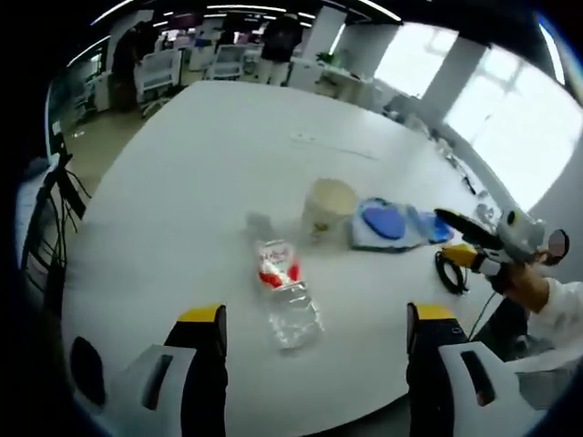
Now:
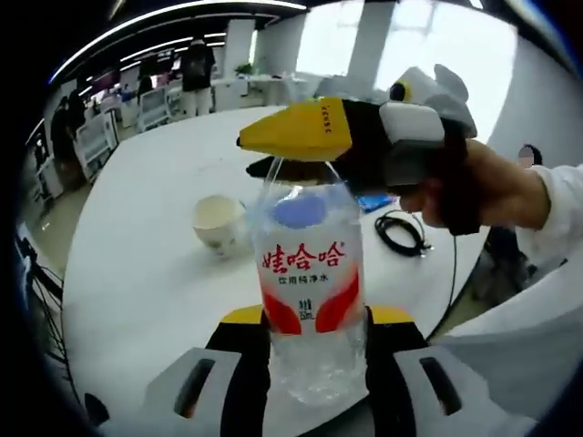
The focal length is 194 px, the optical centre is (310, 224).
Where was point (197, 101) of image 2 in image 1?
[272, 71]
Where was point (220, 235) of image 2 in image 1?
[335, 220]
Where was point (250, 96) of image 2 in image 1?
[321, 84]
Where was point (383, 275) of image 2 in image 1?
[433, 301]
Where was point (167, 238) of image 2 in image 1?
[251, 198]
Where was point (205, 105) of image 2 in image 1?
[279, 77]
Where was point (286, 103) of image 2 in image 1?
[358, 104]
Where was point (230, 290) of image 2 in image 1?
[317, 275]
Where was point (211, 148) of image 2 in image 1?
[302, 124]
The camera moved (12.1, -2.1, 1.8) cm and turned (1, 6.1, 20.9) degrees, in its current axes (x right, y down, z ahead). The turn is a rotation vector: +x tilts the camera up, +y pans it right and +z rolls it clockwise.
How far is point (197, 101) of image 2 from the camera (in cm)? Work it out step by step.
Same point in image 1: (272, 71)
Lens distortion: too large to triangulate
Depth by eye ≈ 184.7 cm
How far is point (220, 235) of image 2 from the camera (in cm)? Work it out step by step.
Same point in image 1: (335, 220)
Lens distortion: too large to triangulate
Depth by eye ≈ 23.7 cm
